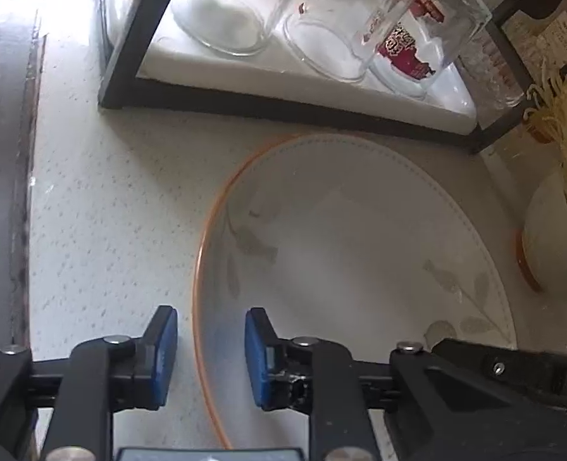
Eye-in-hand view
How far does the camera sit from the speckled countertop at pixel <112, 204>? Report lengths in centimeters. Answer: Close to 18.0 centimeters.
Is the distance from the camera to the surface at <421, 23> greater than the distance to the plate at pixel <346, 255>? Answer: yep
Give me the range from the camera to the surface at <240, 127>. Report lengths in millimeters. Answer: Somewhere near 233 millimeters.
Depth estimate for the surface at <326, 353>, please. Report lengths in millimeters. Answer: 101 millimeters, roughly.
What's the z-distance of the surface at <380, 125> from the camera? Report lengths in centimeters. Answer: About 29.0 centimeters from the camera.
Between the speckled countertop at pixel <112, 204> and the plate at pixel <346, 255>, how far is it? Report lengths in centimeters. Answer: Just about 11.6 centimeters.
